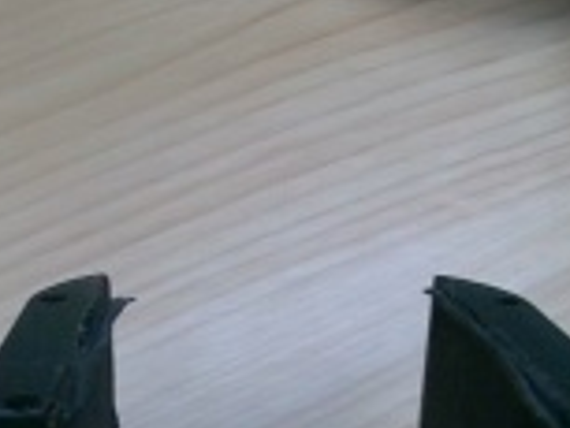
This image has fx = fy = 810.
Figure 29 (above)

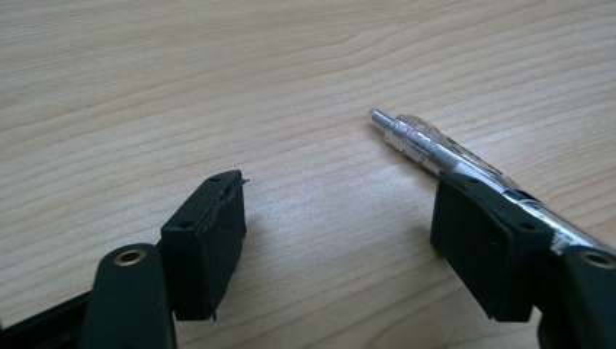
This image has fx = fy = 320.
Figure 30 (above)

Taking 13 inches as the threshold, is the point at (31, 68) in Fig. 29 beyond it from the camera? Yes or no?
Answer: no
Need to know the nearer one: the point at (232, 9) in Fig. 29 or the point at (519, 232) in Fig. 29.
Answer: I'd say the point at (519, 232) in Fig. 29.
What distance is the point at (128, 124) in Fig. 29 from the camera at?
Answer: Around 7.4 inches.
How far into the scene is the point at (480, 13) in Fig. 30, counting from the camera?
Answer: Its depth is about 6.6 inches.
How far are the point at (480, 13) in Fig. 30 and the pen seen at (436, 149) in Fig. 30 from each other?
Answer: About 4.2 inches, straight-line.
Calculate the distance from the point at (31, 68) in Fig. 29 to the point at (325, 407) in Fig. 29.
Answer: About 4.4 inches apart.
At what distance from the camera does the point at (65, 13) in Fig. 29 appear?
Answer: The depth is 8.3 inches.
